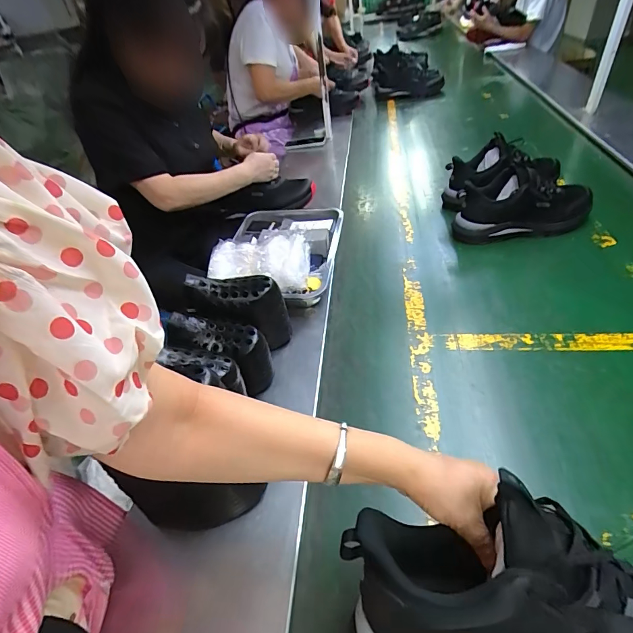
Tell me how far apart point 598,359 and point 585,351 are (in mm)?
22

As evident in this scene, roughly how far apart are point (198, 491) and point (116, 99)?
973mm

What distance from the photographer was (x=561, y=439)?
52.7 cm

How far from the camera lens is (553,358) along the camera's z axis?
62.0cm

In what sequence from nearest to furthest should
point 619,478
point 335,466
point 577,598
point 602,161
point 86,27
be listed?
point 577,598 < point 335,466 < point 619,478 < point 86,27 < point 602,161

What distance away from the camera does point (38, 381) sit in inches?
7.99

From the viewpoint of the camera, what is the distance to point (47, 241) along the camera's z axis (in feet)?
0.672

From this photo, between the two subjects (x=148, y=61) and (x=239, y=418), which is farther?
(x=148, y=61)

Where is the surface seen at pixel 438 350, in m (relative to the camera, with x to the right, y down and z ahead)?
(0.215, 0.060, 0.666)

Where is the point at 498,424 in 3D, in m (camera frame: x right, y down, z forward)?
(0.266, 0.158, 0.555)

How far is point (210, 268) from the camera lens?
764 mm

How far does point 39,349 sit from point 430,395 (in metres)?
0.537

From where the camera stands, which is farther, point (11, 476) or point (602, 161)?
point (602, 161)

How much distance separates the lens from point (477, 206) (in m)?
0.846

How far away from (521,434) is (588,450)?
0.080 m

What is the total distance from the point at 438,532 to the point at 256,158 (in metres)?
0.893

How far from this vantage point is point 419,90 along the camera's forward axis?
1.552 meters

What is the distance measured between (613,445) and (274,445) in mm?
475

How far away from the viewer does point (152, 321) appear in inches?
9.63

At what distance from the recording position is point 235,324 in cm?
58.7

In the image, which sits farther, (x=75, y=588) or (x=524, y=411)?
(x=524, y=411)

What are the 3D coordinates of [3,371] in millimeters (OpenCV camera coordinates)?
(-152, 27, 185)

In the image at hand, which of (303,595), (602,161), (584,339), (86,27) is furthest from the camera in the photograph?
(602,161)
